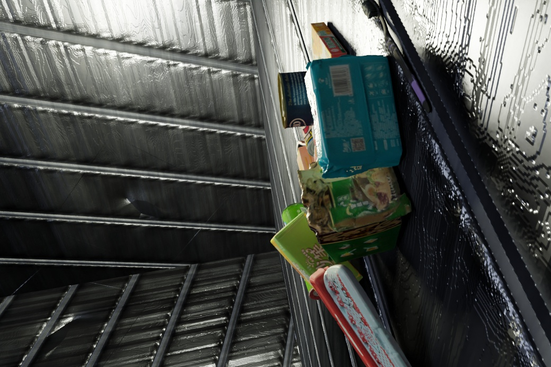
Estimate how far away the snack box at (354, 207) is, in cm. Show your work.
Edge pixels: (302, 203), (410, 203)
Real span ≈ 13.3 cm
Span in the image = 410 − 302 = 108 px
Focal length ≈ 490 px
Distance = focal length × real span ÷ span in the image = 490 × 13.3 ÷ 108 = 60.3 cm
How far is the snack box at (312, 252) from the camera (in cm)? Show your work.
Edge pixels: (299, 214), (359, 280)
Real span ≈ 17.0 cm
Span in the image = √((359 − 299)² + (280 − 214)²) = 89 px
Distance = focal length × real span ÷ span in the image = 490 × 17.0 ÷ 89 = 93.6 cm
